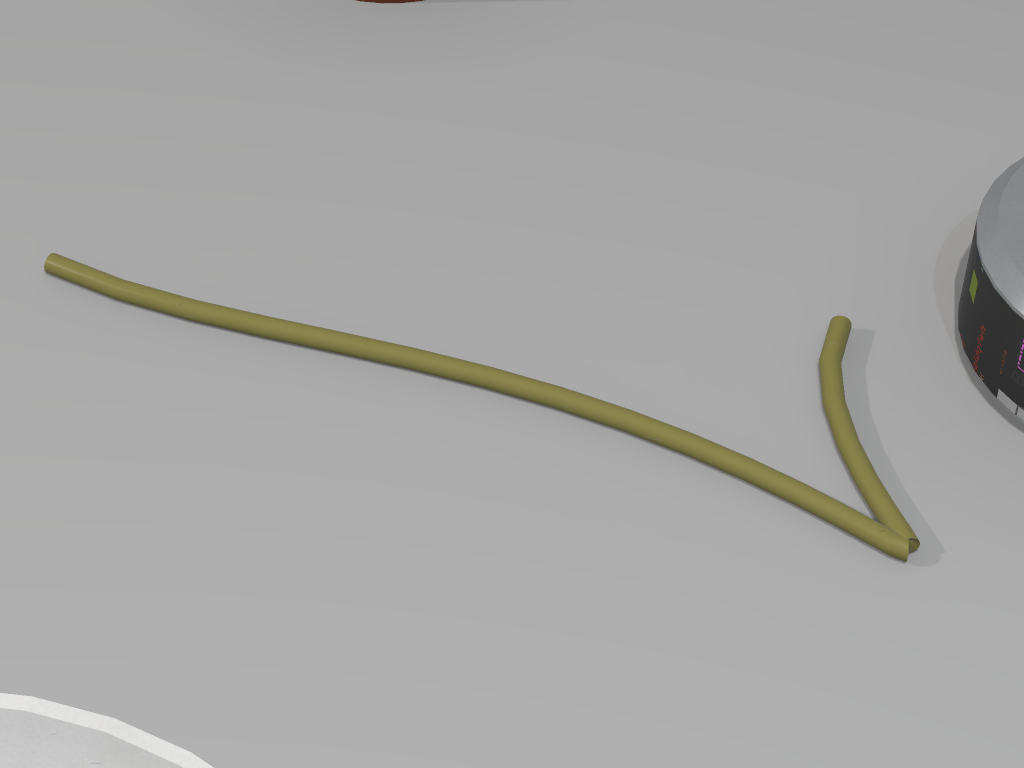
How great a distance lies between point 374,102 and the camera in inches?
22.22

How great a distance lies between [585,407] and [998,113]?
0.521ft

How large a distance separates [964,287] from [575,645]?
130 mm

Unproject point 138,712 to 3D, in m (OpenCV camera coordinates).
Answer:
(-0.072, 0.064, 0.422)

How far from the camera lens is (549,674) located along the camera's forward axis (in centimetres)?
43.0

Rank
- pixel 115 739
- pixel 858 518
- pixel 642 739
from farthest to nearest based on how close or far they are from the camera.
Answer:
pixel 858 518 → pixel 642 739 → pixel 115 739

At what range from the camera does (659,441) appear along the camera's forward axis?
18.62 inches

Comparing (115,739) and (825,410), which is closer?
(115,739)

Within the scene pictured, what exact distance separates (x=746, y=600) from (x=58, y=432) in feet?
0.51

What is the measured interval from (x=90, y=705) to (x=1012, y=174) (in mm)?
233

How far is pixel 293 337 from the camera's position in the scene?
49.4cm

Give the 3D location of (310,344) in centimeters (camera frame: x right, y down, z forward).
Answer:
(-4.6, -0.9, 49.4)

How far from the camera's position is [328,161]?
0.55 meters

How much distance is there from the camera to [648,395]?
19.18 inches

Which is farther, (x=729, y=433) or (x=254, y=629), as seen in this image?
(x=729, y=433)

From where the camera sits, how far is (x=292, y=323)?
49.5 cm

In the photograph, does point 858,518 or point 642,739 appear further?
point 858,518

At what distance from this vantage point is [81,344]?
19.55 inches

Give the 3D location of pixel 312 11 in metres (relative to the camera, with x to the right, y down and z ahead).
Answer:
(-0.054, -0.101, 0.594)

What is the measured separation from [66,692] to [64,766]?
0.229ft

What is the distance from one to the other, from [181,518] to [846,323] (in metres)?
0.16

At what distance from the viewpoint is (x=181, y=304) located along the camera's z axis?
1.640 feet

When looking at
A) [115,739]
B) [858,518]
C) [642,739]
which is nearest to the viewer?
[115,739]
